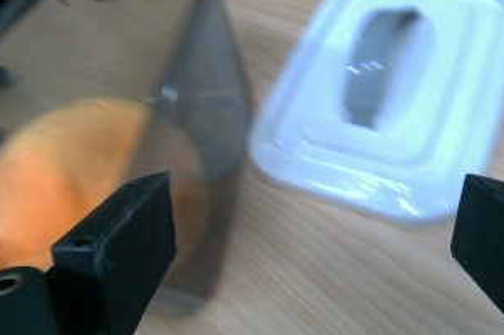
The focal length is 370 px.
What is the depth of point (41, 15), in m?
0.510
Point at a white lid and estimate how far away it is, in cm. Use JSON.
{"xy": [389, 168], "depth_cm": 25.7}
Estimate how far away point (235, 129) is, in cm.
30.2
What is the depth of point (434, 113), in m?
0.270
